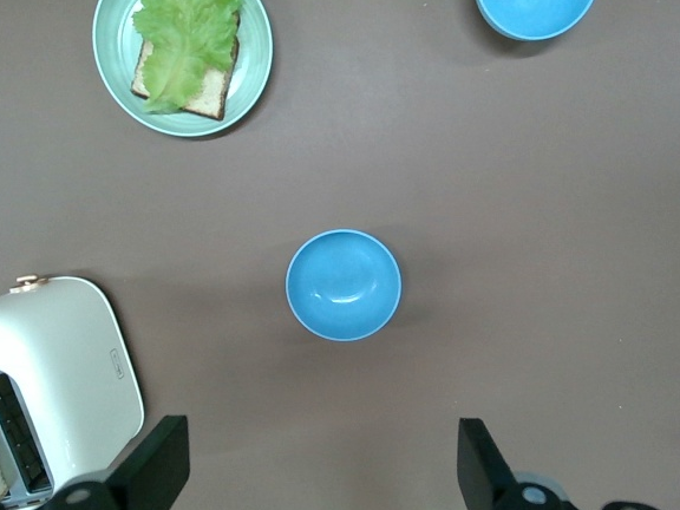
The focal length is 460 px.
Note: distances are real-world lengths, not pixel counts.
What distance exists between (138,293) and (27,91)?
0.271 metres

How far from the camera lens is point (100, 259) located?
58.5 cm

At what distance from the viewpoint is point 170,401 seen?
2.037 ft

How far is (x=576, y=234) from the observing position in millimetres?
575

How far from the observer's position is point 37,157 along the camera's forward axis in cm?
56.3

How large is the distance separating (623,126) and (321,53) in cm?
38.1

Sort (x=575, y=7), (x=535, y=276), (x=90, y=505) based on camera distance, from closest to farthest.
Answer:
1. (x=90, y=505)
2. (x=575, y=7)
3. (x=535, y=276)

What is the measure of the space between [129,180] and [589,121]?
570mm

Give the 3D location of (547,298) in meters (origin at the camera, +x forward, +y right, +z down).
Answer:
(0.591, 0.272, 0.057)

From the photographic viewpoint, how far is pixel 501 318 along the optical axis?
0.596 m

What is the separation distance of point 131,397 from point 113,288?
140 millimetres

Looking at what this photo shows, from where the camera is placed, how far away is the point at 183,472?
0.490 ft

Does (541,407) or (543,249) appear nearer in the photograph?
(543,249)

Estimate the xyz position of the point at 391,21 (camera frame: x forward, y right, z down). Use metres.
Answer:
(0.532, 0.060, -0.273)

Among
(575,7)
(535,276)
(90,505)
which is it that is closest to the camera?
(90,505)

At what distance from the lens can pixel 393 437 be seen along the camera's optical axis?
24.75 inches

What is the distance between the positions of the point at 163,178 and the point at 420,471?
1.715ft

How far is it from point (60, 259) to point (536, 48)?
2.102 ft

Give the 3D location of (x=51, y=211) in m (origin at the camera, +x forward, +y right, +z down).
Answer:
(0.575, -0.358, -0.053)

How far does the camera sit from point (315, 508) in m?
0.650

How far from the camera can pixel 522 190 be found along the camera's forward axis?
566 millimetres

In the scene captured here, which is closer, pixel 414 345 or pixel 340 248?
pixel 340 248

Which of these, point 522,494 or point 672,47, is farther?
point 672,47
